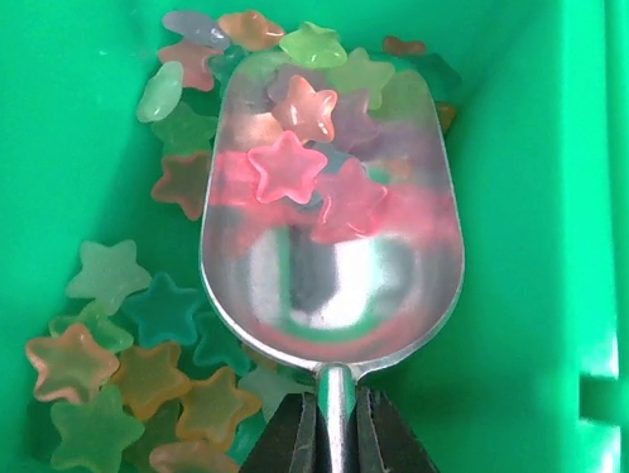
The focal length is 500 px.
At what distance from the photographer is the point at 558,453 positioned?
0.07 meters

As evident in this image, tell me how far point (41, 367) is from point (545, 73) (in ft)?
0.45

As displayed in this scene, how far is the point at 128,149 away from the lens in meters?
0.15

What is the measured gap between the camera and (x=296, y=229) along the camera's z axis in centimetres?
11.1

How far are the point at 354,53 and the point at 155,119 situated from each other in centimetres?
6.4

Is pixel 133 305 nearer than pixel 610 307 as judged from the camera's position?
No

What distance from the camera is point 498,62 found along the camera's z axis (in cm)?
13.2

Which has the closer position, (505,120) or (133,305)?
(505,120)

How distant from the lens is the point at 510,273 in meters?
0.10

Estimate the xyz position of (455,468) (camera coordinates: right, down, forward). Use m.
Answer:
(0.030, 0.049, 0.102)

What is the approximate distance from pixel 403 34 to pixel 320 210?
7.7 centimetres

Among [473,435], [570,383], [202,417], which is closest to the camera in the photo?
[570,383]

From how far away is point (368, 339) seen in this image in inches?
3.81

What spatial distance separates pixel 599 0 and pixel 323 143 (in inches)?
2.69

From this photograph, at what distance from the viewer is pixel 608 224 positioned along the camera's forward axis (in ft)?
0.28

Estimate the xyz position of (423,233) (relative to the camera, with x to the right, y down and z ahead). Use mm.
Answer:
(25, -1, 113)

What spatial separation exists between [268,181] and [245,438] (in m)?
0.07

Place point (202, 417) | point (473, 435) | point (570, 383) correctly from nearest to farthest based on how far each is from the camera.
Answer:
point (570, 383)
point (473, 435)
point (202, 417)

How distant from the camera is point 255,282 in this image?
10.2 cm

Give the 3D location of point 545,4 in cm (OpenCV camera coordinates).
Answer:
(5.2, -5.2, 10.9)

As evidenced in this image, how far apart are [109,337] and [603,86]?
0.430 ft

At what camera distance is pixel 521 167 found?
0.10 m

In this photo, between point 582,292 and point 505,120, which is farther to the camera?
point 505,120
